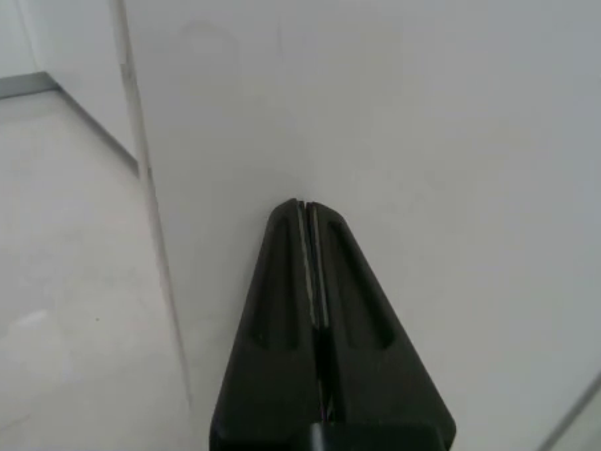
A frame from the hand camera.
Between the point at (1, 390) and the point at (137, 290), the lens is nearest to the point at (1, 390).
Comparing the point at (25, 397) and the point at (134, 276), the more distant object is the point at (134, 276).
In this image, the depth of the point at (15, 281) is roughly 1041 millimetres.
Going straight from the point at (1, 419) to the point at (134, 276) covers 416 millimetres.
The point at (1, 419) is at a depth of 765 millimetres.
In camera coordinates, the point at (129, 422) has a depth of 778 millimetres.
